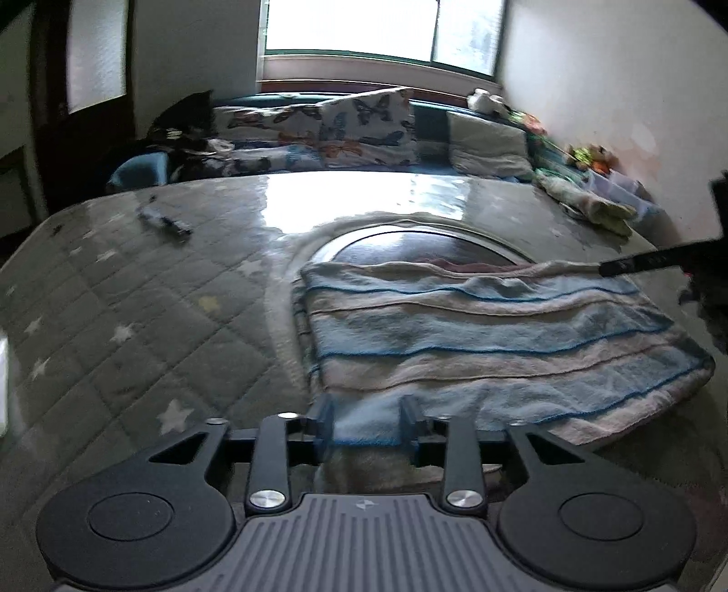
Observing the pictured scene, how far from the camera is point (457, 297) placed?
10.58 inches

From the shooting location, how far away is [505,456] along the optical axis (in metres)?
0.088

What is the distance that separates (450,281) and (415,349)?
0.343 ft

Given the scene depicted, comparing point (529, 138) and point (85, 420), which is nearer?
point (85, 420)

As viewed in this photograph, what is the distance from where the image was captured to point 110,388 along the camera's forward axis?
18.0 cm

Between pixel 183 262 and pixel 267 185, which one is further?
pixel 267 185

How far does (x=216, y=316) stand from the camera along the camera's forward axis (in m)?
0.245

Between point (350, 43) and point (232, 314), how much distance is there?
280.7cm

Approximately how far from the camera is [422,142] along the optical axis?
1.861m

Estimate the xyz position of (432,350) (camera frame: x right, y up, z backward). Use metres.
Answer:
(0.042, -0.019, -0.218)

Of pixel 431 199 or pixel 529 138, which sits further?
pixel 529 138

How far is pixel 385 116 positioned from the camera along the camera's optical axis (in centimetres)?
165.3

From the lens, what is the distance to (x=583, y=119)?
168.1cm

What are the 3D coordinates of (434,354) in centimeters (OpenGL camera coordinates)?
(4.3, -2.1, -21.5)

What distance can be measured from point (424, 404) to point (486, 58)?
10.985 ft

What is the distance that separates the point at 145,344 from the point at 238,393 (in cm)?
9.2

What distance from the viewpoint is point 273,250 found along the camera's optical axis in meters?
0.325

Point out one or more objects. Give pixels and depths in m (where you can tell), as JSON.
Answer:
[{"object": "quilted grey tabletop", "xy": [136, 328], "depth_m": 0.224}, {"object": "wide window", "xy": [382, 27]}]
